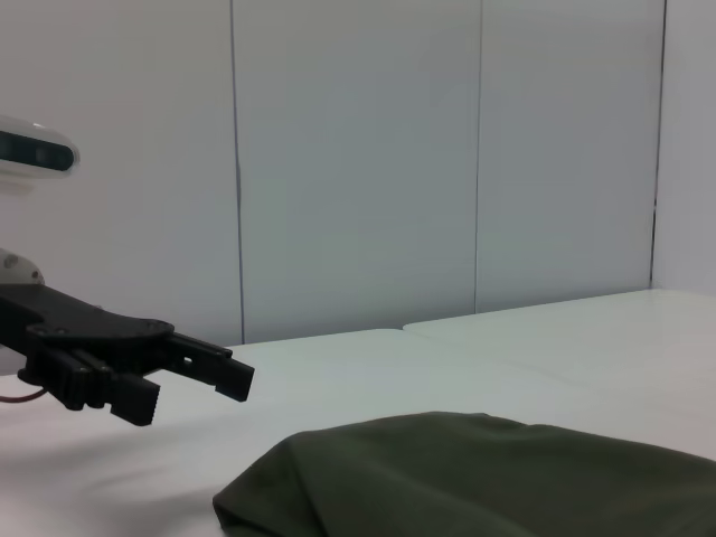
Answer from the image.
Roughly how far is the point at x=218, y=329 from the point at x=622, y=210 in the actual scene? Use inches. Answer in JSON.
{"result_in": 29.5}
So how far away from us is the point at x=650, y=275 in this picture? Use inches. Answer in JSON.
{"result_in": 49.5}
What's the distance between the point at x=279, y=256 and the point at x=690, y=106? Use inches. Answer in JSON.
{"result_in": 29.9}
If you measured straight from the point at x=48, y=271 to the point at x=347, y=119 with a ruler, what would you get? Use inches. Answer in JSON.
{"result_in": 16.9}
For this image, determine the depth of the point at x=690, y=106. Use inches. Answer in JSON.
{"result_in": 45.7}
